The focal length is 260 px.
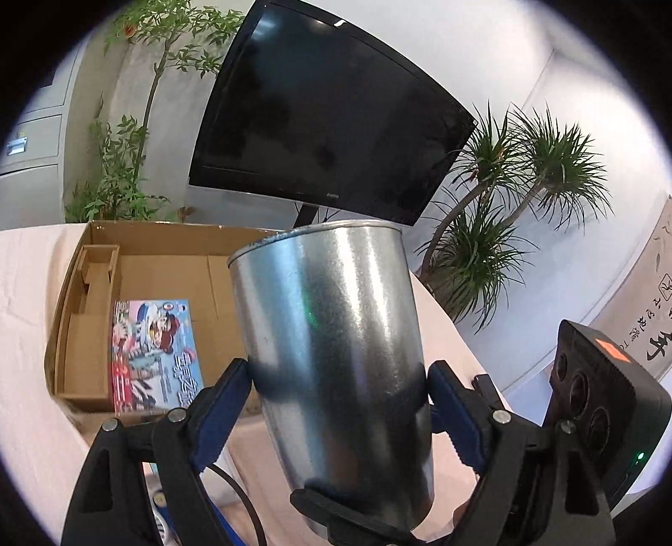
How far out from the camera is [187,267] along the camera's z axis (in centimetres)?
45.3

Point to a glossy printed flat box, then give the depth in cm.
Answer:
(155,353), 26.8 cm

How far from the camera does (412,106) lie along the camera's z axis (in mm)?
849

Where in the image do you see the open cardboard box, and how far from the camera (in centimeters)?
(168, 269), 42.8 centimeters

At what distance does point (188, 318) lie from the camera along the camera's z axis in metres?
0.335

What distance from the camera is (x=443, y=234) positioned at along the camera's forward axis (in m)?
1.455

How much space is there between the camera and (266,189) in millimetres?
899

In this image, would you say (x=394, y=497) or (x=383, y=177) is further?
(x=383, y=177)

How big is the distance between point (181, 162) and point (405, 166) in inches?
37.83

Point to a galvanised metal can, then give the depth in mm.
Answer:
(333, 370), 81 mm

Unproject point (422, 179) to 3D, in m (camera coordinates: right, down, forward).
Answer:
(0.405, -0.447, 1.137)

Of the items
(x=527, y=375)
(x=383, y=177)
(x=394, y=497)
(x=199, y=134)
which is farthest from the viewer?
(x=527, y=375)

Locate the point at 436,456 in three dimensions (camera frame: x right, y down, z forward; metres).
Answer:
(0.179, 0.324, 0.355)

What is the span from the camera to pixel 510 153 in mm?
1024

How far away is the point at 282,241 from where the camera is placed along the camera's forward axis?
0.288 feet

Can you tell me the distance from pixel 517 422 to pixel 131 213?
103.0 cm

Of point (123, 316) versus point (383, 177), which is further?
point (383, 177)

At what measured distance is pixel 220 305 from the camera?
0.427m

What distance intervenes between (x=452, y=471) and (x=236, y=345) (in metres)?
0.447

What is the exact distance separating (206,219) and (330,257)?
124.7 cm
